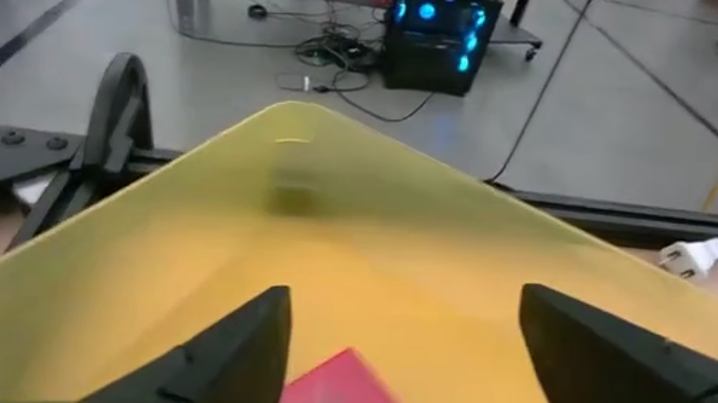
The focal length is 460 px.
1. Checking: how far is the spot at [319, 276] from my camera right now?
9.0 inches
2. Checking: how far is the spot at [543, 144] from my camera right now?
85.0 inches
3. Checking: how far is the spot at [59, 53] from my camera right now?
78.9 inches
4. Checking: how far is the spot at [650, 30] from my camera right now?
159.6 inches
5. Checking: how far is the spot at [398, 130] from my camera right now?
79.7 inches
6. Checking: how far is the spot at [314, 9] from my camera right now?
115.8 inches
